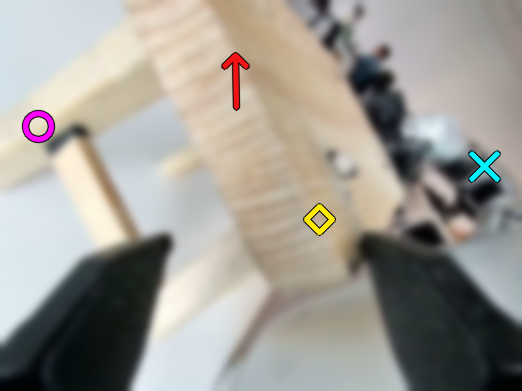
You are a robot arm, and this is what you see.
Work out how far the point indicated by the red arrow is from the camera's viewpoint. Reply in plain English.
Looks like 0.083 metres.
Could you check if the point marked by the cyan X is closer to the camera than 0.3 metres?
No.
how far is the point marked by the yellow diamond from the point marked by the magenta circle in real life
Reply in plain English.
That's roughly 0.153 metres.
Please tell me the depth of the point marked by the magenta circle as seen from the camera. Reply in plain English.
It's 0.151 metres away.
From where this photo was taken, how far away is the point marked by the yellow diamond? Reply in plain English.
Maybe 0.083 metres.
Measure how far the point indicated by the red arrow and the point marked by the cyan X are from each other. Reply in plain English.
Just about 0.469 metres.
